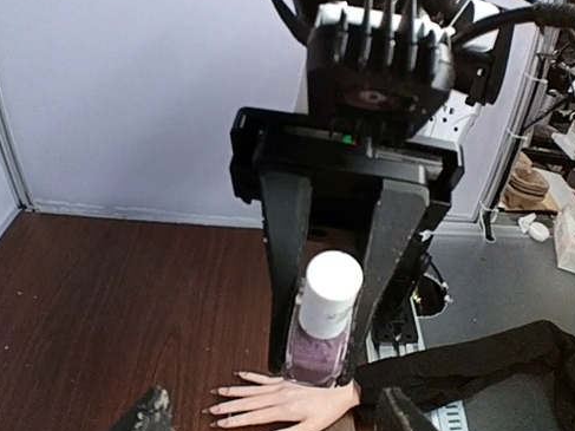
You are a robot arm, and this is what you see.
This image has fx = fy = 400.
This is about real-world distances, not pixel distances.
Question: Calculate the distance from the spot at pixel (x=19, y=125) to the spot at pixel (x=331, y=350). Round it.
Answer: 82 centimeters.

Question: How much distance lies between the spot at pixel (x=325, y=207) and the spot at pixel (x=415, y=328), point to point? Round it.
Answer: 46 centimeters.

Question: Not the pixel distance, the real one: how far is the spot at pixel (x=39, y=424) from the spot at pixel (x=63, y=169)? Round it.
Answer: 52 centimeters.

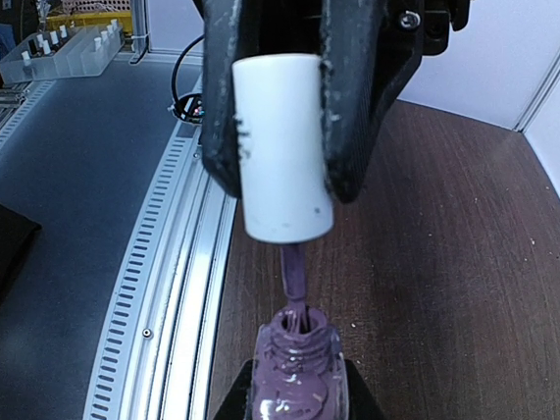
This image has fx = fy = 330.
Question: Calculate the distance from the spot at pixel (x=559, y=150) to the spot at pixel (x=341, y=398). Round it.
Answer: 89 centimeters.

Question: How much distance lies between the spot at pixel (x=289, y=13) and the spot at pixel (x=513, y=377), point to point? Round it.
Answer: 49 centimeters.

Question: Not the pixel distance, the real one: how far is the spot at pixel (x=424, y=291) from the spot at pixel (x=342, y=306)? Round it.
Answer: 12 centimeters.

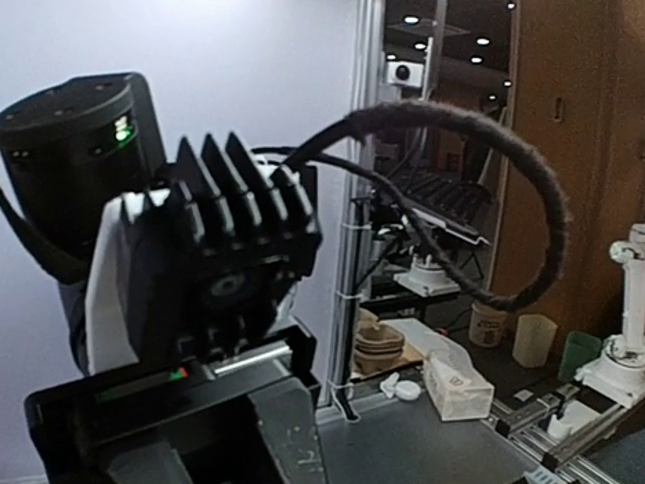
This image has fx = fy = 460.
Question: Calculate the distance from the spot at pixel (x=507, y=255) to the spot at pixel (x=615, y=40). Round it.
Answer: 151 centimeters.

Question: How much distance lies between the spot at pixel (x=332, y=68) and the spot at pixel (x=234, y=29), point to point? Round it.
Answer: 16 centimeters.

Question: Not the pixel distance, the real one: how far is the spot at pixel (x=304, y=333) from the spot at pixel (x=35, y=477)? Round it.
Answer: 65 centimeters.

